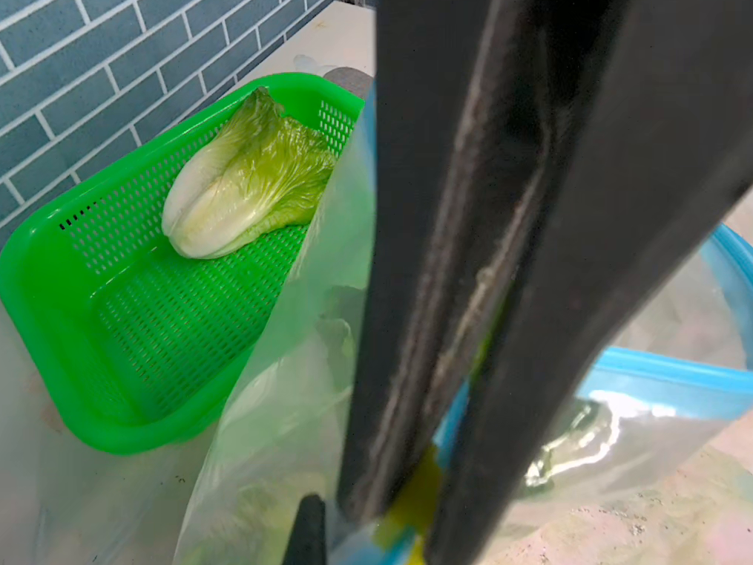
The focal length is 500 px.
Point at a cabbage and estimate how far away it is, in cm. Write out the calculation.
Location: (247, 189)
Opposite edges: (189, 257), (306, 127)
Span in the image = sqrt((306 - 189)^2 + (257 - 127)^2) = 175 px
True span ≈ 16.4 cm
Distance = focal length * true span / span in the image = 500 * 16.4 / 175 = 46.9 cm
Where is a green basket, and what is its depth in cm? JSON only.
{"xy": [138, 325], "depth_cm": 48.8}
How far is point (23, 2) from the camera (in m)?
0.467
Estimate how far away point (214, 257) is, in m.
0.528
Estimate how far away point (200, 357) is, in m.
0.462
